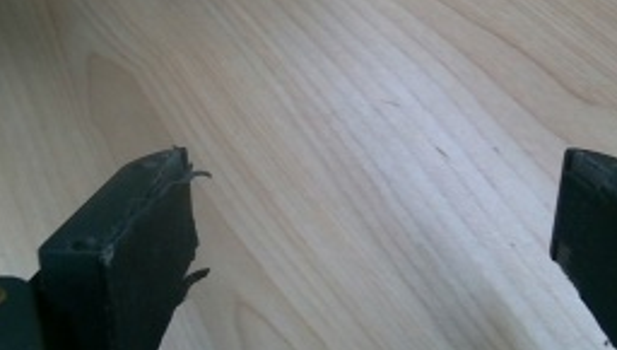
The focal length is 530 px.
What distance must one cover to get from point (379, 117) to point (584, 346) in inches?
3.62

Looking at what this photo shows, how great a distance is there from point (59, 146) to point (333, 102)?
11.0 centimetres

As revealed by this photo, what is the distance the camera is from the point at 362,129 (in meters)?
0.180

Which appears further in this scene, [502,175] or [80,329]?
[502,175]

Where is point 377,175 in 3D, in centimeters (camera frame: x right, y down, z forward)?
(2.3, 0.0, 17.2)

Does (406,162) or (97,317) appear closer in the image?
(97,317)

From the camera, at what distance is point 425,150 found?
6.74 inches

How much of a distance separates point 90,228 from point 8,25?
219mm

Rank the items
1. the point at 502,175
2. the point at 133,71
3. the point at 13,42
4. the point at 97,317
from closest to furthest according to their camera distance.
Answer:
the point at 97,317, the point at 502,175, the point at 133,71, the point at 13,42

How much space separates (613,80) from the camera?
0.165 meters

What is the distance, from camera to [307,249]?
168 mm

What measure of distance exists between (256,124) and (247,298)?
62mm

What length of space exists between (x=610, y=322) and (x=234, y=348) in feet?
0.360

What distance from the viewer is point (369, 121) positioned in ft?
0.592

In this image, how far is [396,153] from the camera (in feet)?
0.569

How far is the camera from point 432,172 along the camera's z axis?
168 millimetres

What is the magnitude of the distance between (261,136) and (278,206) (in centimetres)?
2.8

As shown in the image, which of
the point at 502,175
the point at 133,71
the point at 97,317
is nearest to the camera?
the point at 97,317

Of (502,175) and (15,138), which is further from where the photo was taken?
(15,138)

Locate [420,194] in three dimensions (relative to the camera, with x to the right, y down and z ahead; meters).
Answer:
(0.036, 0.006, 0.166)

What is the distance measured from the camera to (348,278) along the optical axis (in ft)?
0.528

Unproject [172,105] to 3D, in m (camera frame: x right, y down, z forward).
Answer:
(-0.052, -0.027, 0.203)

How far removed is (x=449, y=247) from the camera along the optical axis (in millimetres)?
157
